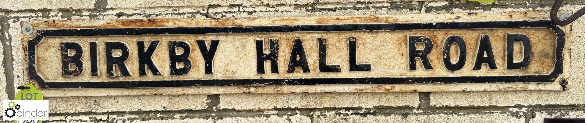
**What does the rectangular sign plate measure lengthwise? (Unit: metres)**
1.105 metres

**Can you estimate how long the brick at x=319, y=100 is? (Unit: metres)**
0.433 metres

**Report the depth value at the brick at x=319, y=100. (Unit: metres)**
0.758 metres

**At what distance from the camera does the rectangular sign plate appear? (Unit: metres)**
0.707 metres

